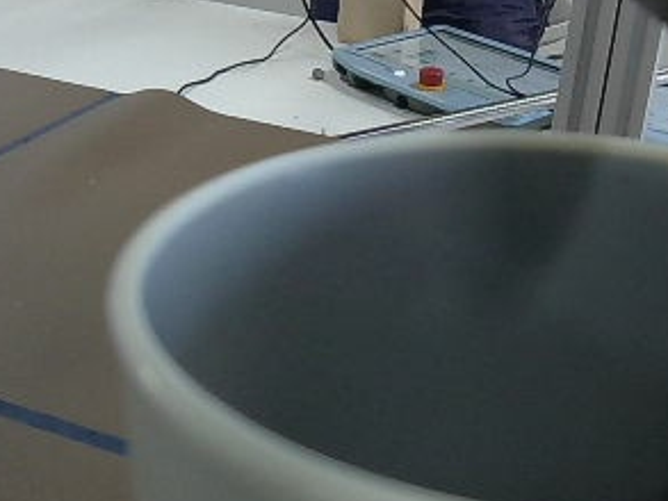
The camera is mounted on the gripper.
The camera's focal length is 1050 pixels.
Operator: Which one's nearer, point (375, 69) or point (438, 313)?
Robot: Point (438, 313).
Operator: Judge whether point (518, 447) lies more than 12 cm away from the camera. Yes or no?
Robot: Yes.
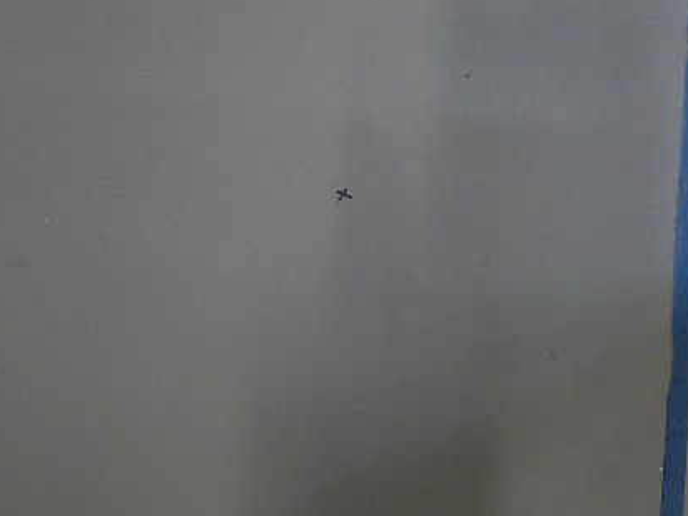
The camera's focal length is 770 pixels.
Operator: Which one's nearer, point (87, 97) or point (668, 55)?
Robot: Point (668, 55).
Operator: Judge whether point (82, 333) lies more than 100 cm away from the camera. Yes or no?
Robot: No.
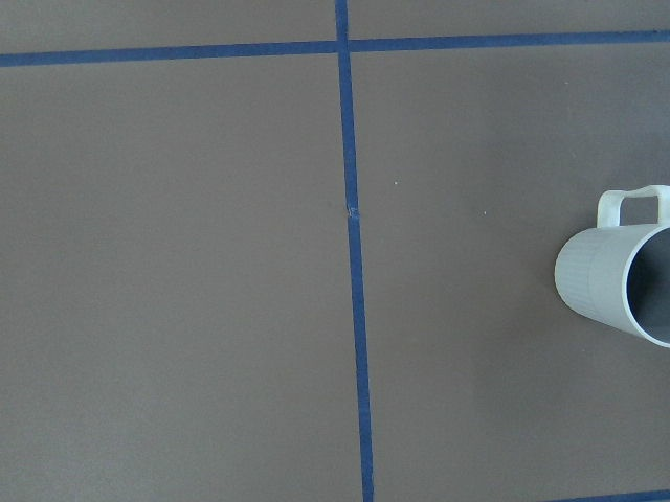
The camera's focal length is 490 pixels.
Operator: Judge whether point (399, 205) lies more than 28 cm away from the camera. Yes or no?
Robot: Yes.
